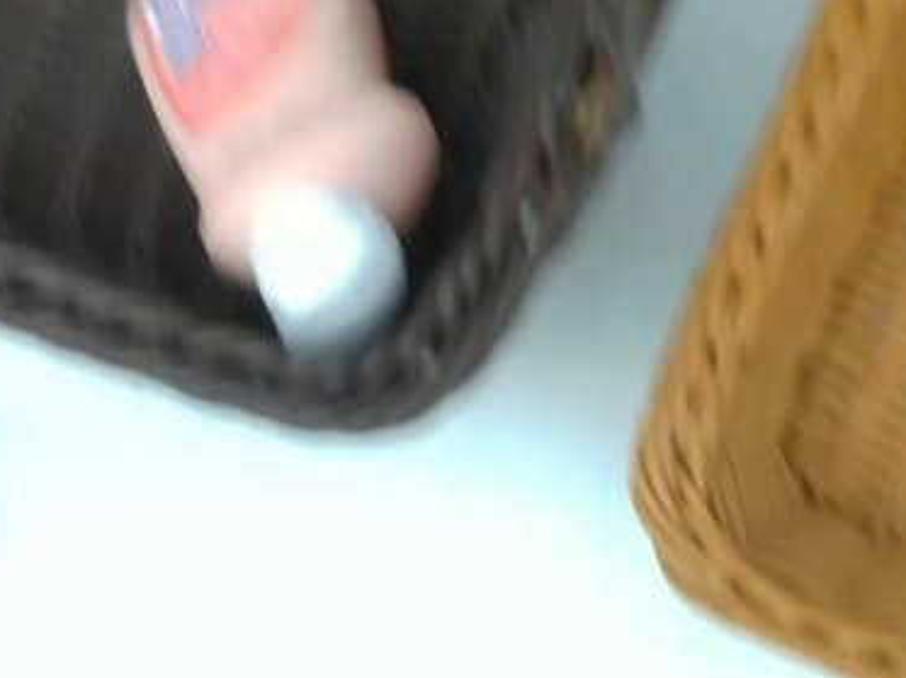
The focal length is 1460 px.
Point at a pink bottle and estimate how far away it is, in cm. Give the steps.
Position in the image: (256, 32)
Edge pixels: (188, 179), (388, 85)
Span in the image = √((388 − 188)² + (179 − 85)²) = 221 px
True span ≈ 4.6 cm
Depth = focal length × true span ÷ span in the image = 1460 × 4.6 ÷ 221 = 30.4 cm
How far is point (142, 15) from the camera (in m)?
0.31
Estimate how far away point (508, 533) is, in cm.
36.1
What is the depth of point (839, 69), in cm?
29.7
